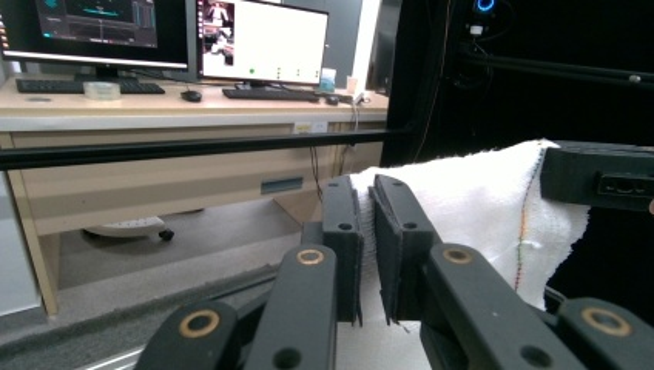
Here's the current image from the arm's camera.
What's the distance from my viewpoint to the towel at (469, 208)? 0.149m.
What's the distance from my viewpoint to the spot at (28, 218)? 1.044m.
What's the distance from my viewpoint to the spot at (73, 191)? 1.100m.
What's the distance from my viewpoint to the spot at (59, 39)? 1.217m.
